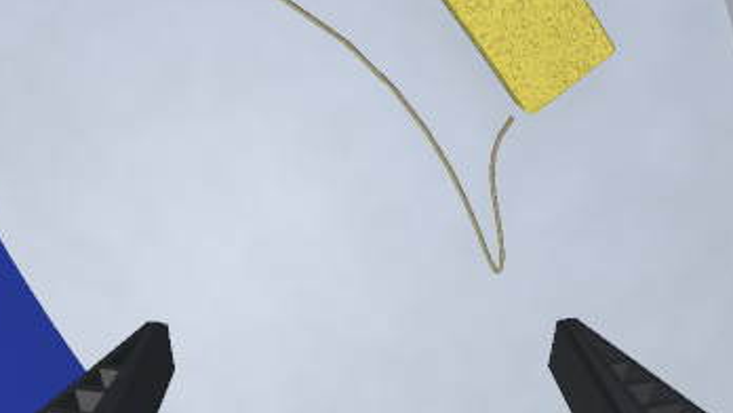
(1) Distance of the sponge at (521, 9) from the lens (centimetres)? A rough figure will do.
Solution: 32
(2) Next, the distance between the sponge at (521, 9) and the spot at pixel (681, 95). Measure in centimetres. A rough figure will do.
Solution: 15
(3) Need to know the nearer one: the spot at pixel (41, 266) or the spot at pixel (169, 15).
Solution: spot at pixel (169, 15)
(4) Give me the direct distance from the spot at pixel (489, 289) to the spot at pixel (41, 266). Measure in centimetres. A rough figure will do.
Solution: 35
